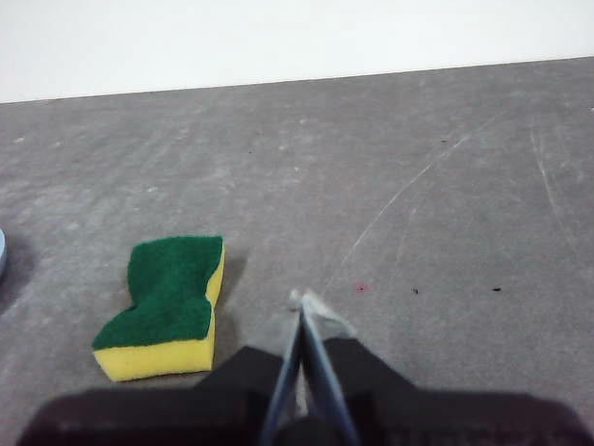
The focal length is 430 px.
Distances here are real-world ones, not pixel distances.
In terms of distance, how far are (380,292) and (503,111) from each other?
1.211ft

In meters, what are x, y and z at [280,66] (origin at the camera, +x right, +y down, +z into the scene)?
(-0.028, -0.270, 0.750)

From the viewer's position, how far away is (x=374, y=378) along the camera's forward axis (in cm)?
8.4

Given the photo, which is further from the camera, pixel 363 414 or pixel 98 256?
pixel 98 256

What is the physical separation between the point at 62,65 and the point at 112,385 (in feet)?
2.341

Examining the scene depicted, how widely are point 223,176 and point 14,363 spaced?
0.262 meters

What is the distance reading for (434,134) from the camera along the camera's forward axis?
51.4 cm

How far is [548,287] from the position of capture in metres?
0.292

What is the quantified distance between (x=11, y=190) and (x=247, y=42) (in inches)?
16.81

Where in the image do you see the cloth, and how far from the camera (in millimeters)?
(170, 300), 275 millimeters

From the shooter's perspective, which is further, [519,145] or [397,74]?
[397,74]

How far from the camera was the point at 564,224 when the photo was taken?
0.344 m

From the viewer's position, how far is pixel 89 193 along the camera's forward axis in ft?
1.577

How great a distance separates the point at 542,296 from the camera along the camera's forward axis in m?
0.286

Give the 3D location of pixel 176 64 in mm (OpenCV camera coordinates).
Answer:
(-210, -278, 764)

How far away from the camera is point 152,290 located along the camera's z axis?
28.6 cm

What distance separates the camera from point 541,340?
258 mm

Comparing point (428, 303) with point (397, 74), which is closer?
point (428, 303)
